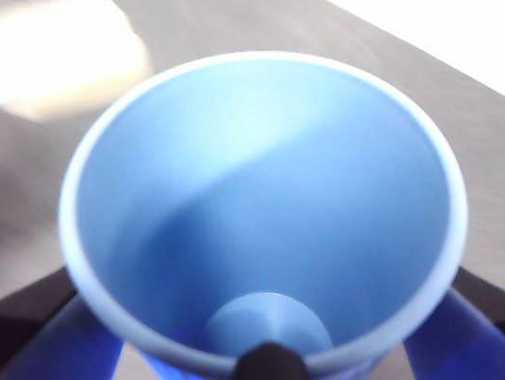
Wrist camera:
(1) Is the blue cup's width under 0.16 metres? Yes or no?
Solution: Yes.
(2) Tell me the distance from the viewpoint to the blue cup. Give it in m.
Solution: 0.139 metres.
